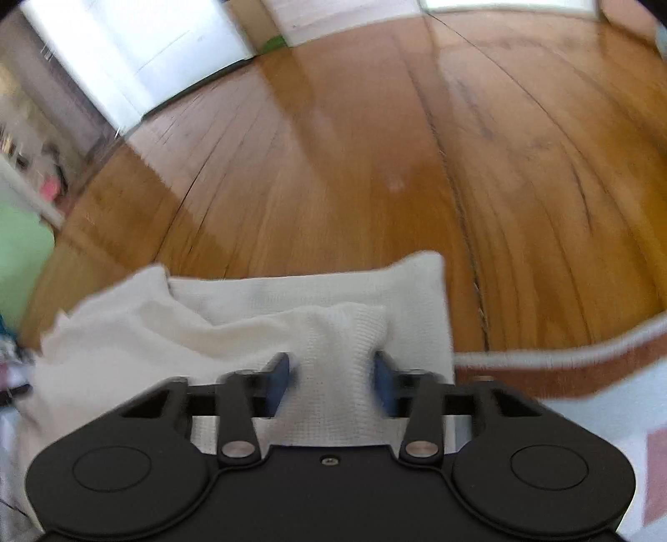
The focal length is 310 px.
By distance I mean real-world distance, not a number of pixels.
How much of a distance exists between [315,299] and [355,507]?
0.146m

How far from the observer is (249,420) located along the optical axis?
66mm

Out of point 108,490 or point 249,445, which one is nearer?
point 108,490

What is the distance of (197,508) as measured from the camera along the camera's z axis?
0.039 meters

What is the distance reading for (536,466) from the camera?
0.042 metres

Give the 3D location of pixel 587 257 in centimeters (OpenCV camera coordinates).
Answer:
(15.1, -1.6, 12.8)

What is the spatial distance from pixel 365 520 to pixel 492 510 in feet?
0.071

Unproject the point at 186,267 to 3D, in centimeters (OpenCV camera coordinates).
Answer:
(-12.2, -1.7, 25.4)

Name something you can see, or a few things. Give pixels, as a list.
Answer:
- wooden floor (375, 146)
- rug (604, 396)

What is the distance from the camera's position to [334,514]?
0.130 feet

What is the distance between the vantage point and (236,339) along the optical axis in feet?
0.531

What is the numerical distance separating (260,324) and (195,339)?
0.048 m

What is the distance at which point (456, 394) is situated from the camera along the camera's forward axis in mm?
79

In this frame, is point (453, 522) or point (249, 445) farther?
point (249, 445)

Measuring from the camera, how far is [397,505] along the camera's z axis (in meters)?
0.041

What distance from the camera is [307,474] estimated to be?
5.0cm
